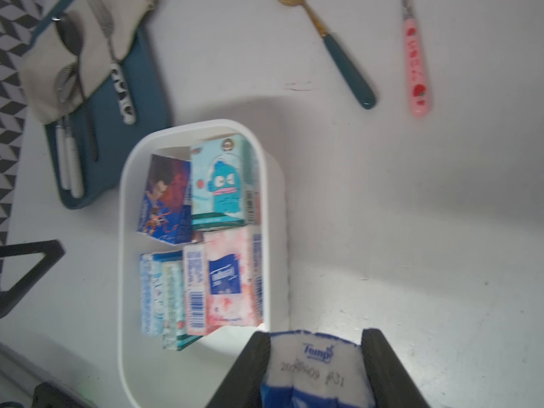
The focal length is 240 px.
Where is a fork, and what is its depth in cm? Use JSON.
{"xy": [97, 5], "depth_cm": 34.9}
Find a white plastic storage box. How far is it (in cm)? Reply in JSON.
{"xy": [165, 378], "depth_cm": 23.8}
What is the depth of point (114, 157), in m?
0.334
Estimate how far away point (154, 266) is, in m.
0.230
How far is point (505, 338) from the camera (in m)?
0.178
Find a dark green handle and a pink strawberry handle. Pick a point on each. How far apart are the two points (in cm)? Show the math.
Dark green handle: pixel (355, 80), depth ≈ 21.9 cm
Pink strawberry handle: pixel (418, 86), depth ≈ 20.0 cm
Offset across the image ≈ 4.9 cm
Depth offset = 21.9 - 20.0 = 1.9 cm
Distance = √(offset across the image² + depth offset²) = √(4.9² + 1.9²) = 5.3 cm
